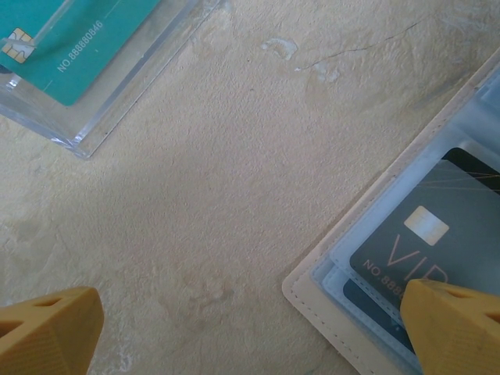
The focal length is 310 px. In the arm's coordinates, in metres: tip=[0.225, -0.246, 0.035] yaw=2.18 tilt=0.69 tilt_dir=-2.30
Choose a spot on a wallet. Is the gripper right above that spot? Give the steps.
Wallet: pixel (328, 293)
Going straight down, the gripper lands at: (260, 288)
Gap right in the picture ~ 0.025 m
Gap up in the picture ~ -0.001 m
Picture right, in the arm's axes = (cos(yaw), sin(yaw)) = (cos(2.18), sin(2.18)) = (-0.572, 0.820)
Picture up, in the arm's axes = (-sin(yaw), cos(yaw)) = (-0.820, -0.572)
Move = gap right * picture right + gap up * picture up = 0.025 * (-0.572, 0.820) + (-0.001) * (-0.820, -0.572) = (-0.013, 0.021) m
Goal = tip + move = (0.225, -0.246) + (-0.013, 0.021) = (0.212, -0.225) m
Distance to move = sqrt((-0.013)**2 + 0.021**2) = 0.025 m
Lined up (within 0.02 m)? 0.025 >= 0.02, so no
